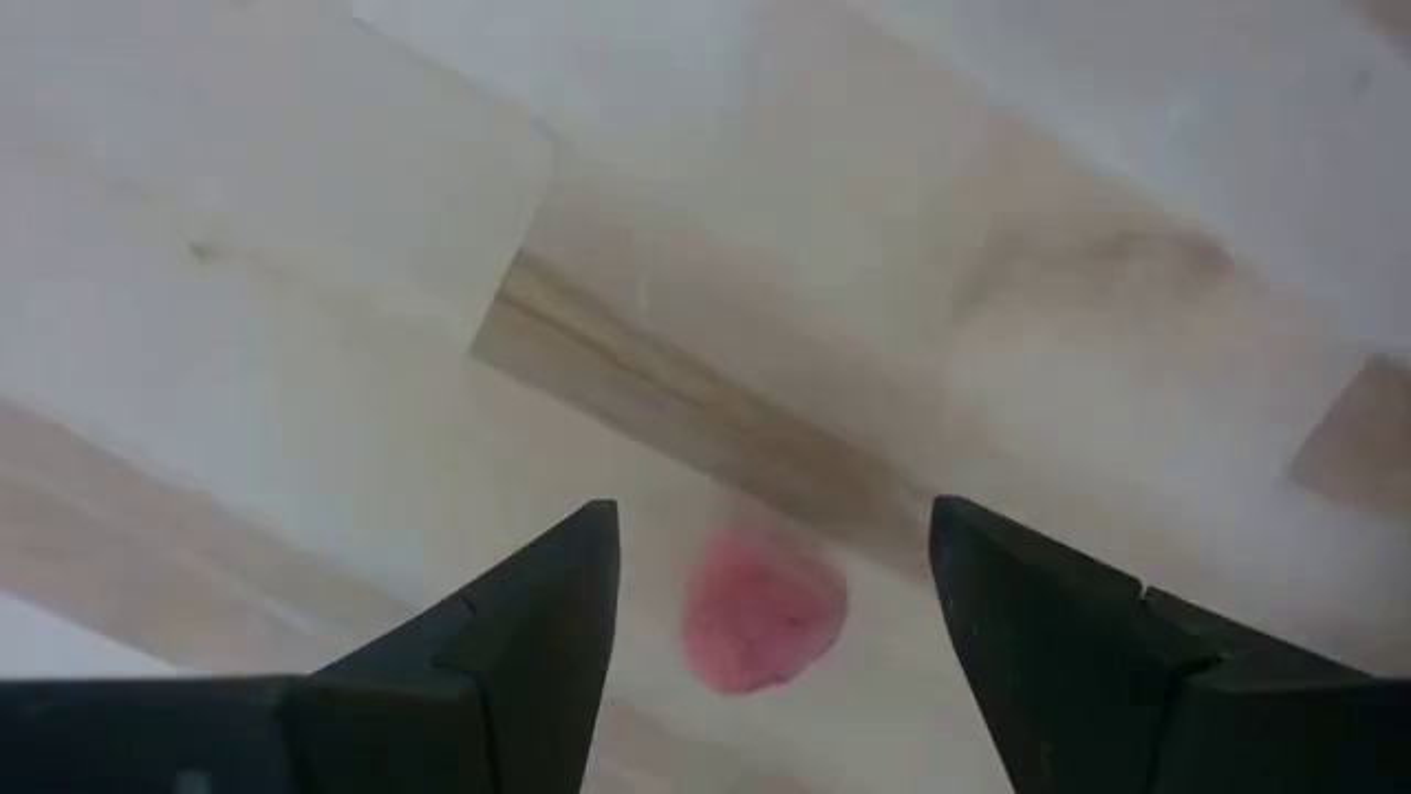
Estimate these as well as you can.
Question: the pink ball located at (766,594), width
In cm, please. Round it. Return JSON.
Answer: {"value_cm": 3}

